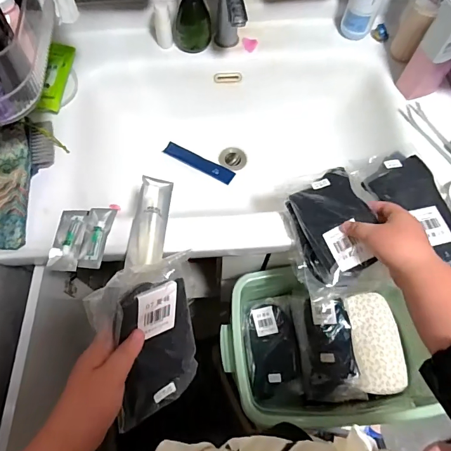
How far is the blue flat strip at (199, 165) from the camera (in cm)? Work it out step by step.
Opposite edges: (166, 146), (232, 179)
Real size ~ 15.6 cm
Size in pixels = sqrt((232 - 166)**2 + (179 - 146)**2) = 74 px
Focal length ~ 370 px
Distance = focal length * real size / size in pixels = 370 * 15.6 / 74 = 78.0 cm
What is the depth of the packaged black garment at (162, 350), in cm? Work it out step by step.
Opposite edges: (124, 268), (162, 407)
Real size ~ 14.8 cm
Size in pixels = sqrt((162 - 124)**2 + (407 - 268)**2) = 144 px
Distance = focal length * real size / size in pixels = 370 * 14.8 / 144 = 38.0 cm
